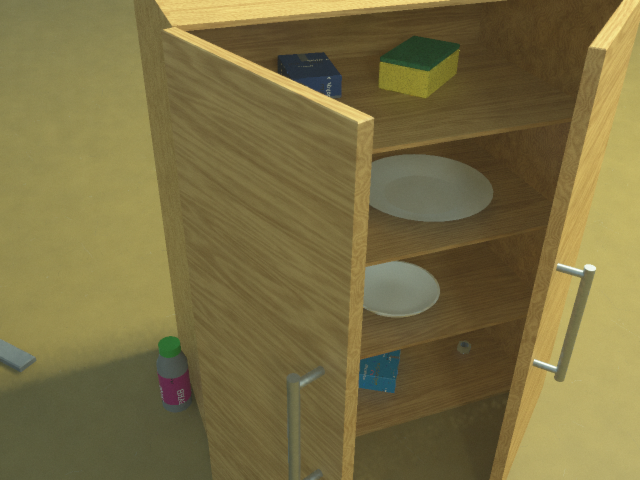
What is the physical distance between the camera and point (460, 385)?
104.7cm

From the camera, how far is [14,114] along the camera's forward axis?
6.142 feet

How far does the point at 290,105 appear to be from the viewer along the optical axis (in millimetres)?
474

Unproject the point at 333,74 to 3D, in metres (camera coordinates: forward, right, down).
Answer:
(0.825, 0.016, -0.196)

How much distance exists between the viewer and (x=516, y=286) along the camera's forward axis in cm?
101.3

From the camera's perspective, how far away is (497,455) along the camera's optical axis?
32.47 inches

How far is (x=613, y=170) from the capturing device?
164.4 centimetres

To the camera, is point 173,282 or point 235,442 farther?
point 173,282

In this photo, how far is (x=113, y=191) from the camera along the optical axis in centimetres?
153.3

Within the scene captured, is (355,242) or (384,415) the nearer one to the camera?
(355,242)

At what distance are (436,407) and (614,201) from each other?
772 mm

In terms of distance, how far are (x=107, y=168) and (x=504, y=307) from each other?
3.374 feet

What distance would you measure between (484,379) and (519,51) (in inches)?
18.98

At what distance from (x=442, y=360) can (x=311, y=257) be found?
0.628 metres

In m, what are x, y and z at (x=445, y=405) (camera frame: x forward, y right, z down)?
(1.013, 0.183, 0.241)

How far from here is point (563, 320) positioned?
3.886 feet

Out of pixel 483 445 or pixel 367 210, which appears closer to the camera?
pixel 367 210
